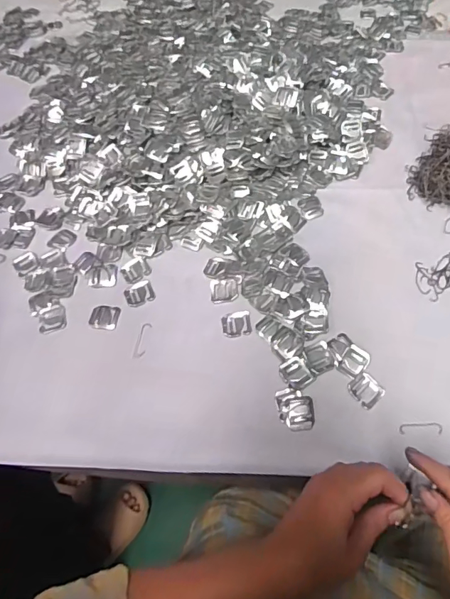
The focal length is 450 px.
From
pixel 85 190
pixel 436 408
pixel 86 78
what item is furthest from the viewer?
pixel 86 78

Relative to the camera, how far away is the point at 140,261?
62.0 cm

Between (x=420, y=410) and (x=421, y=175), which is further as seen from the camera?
(x=421, y=175)

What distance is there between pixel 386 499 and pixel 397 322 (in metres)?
0.228

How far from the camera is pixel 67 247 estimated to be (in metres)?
0.650

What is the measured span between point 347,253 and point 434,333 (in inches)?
5.84

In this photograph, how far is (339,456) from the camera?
467 millimetres

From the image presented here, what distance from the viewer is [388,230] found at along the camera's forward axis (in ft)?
1.904

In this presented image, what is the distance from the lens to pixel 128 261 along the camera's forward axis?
2.037 feet

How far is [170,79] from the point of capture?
0.699 m

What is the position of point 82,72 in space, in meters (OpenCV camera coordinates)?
(-0.250, -0.406, 0.800)

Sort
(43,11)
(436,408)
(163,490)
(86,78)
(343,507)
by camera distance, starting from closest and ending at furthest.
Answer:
(343,507) → (436,408) → (86,78) → (43,11) → (163,490)

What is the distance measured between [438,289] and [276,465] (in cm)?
28.7

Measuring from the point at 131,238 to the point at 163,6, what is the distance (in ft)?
1.867

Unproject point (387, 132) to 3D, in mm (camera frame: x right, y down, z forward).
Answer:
(254, -263, 653)

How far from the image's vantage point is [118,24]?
87.9 cm

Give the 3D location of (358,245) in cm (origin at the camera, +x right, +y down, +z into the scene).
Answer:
(18.0, -7.3, 57.8)

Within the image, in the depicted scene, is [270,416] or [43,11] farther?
[43,11]

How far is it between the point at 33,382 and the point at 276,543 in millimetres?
342

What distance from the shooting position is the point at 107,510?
3.893ft

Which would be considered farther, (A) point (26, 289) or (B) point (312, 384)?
(A) point (26, 289)

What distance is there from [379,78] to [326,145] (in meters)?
0.198

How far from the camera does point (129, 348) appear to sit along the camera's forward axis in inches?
22.29
